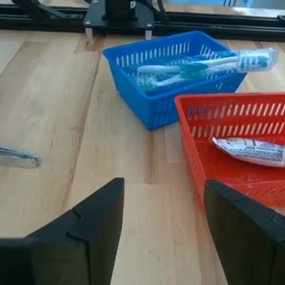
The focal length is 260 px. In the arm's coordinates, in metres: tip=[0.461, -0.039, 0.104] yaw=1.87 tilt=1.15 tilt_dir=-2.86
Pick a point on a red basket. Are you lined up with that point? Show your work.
Red basket: pixel (282, 146)
Where the gripper would land, going straight down: (152, 280)
Error right in the image ≈ 0.131 m
Error up in the image ≈ 0.118 m
Image right, in the arm's axes = (cos(yaw), sin(yaw)) = (cos(1.87), sin(1.87)) = (-0.295, 0.956)
Image up, in the arm's axes = (-sin(yaw), cos(yaw)) = (-0.956, -0.295)
Move = error right × image right + error up × image up = 0.131 × (-0.295, 0.956) + 0.118 × (-0.956, -0.295) = (-0.151, 0.090) m
Goal = tip + move = (0.461, -0.039) + (-0.151, 0.090) = (0.310, 0.051) m
Length of the move = √((-0.151)² + 0.090²) = 0.176 m
Lined up (within 0.02 m)? 0.176 ≥ 0.02, so no
